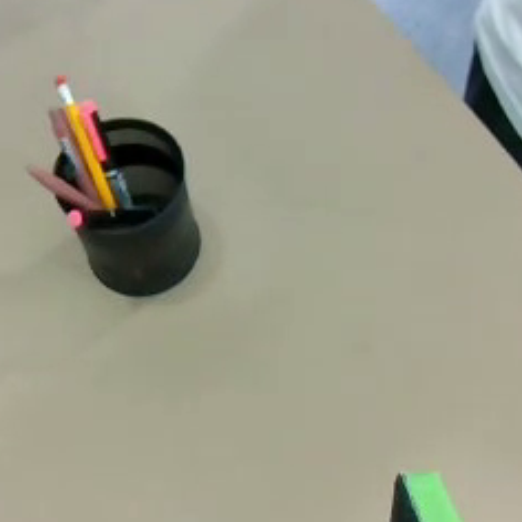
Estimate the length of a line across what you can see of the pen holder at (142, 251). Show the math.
Physical size: about 11.9 cm
Opposite edges: (139, 120), (139, 295)
Apparent size = 295 - 120 = 175 px
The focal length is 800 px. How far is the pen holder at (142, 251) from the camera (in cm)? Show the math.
Distance from the camera = focal length * physical size / apparent size = 800 * 11.9 / 175 = 54.4 cm
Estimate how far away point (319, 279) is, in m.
0.55
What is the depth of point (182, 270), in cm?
55.1
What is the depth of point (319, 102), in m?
0.61
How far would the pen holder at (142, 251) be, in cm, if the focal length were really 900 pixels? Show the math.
Distance from the camera = focal length * physical size / apparent size = 900 * 11.9 / 175 = 61.2 cm
